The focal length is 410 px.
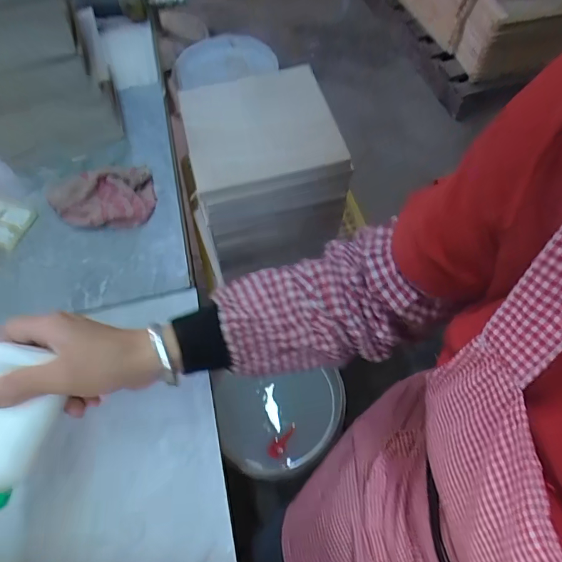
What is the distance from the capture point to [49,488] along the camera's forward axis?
393 millimetres

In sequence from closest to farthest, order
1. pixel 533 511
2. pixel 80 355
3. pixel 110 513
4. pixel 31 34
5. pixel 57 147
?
pixel 533 511
pixel 80 355
pixel 110 513
pixel 31 34
pixel 57 147

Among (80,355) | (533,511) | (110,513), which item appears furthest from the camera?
(110,513)

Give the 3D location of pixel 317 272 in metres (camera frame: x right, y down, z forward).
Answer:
(0.032, -0.007, 0.364)

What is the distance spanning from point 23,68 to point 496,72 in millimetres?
1550

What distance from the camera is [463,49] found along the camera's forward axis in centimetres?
151.3

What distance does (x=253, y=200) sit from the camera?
0.513 metres

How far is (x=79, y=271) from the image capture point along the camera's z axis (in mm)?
510

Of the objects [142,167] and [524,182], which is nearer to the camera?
[524,182]

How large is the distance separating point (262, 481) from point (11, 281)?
0.502m

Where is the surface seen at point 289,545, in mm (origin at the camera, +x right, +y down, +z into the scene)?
(11, 340, 531)

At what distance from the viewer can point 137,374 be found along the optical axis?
1.076ft

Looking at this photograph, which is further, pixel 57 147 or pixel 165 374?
pixel 57 147

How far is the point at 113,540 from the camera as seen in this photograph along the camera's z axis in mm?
380

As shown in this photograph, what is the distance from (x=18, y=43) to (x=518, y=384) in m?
0.581

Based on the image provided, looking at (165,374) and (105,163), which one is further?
(105,163)

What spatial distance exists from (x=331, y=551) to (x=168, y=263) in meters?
0.392

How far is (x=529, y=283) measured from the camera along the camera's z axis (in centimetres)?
20.0

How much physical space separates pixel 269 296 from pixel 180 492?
0.212 m

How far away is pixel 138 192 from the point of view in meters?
0.552

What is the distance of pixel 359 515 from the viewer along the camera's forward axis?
472mm

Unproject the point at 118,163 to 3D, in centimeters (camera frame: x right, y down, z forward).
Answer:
(-24.5, -17.7, 62.3)

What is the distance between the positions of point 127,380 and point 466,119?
5.350ft
